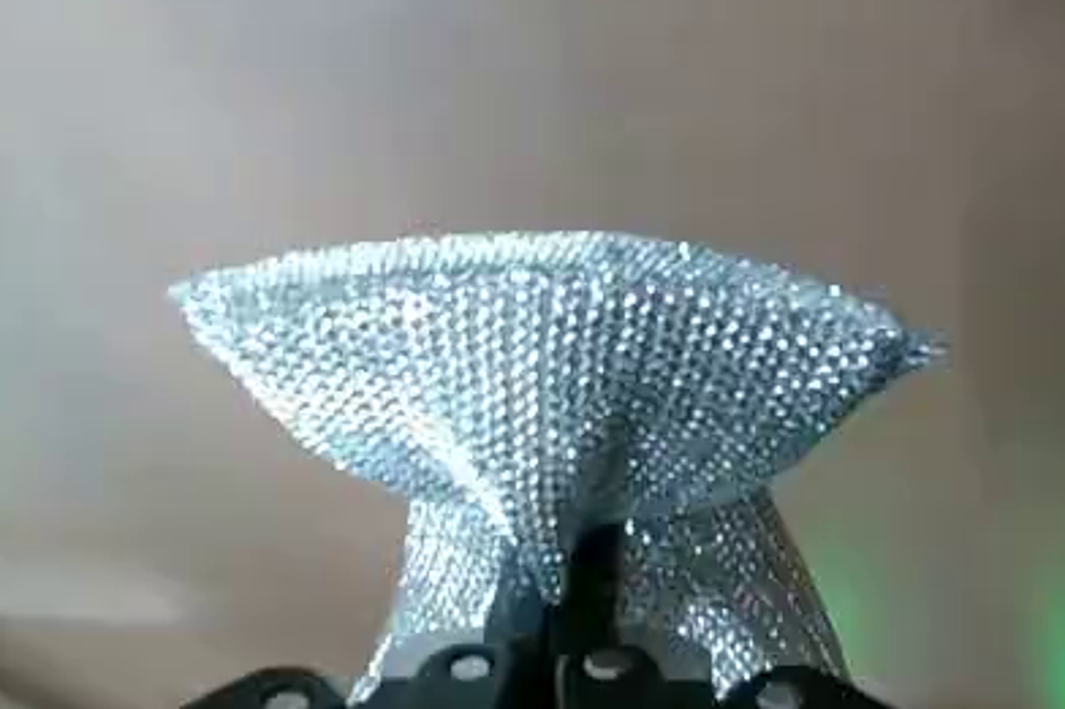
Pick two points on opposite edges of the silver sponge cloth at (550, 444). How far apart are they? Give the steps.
Actual size ≈ 4.4 cm
Edges: (544, 597), (559, 233)
Apparent size = √((559 - 544)² + (597 - 233)²) = 364 px
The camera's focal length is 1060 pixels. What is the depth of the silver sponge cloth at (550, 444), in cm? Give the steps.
Depth = focal length · actual size / apparent size = 1060 · 4.4 / 364 = 12.8 cm
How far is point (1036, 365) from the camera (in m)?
0.33
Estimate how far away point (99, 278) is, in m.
0.38
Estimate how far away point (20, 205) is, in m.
0.35
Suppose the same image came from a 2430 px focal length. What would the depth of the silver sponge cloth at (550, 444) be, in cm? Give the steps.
Depth = focal length · actual size / apparent size = 2430 · 4.4 / 364 = 29.4 cm
